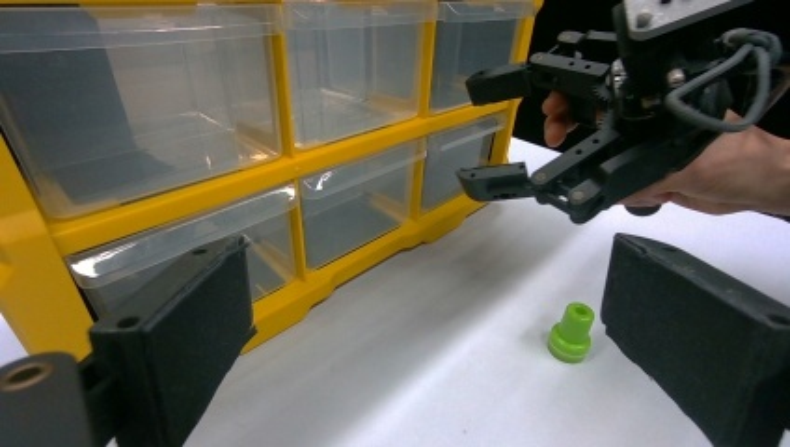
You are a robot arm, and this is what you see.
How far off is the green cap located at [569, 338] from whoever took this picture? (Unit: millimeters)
265 millimeters.
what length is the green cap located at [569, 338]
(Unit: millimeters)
40 millimeters.
